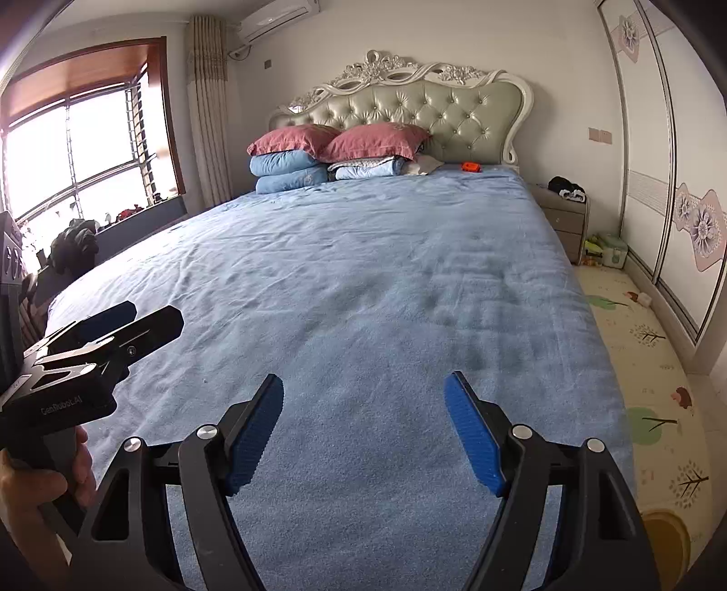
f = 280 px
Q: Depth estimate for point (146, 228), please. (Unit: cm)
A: 161.4
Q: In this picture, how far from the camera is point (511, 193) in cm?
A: 80.4
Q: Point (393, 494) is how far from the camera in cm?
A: 13.2
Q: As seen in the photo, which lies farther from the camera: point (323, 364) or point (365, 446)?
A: point (323, 364)
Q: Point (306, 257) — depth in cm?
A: 48.8
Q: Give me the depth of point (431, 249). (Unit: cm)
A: 43.9
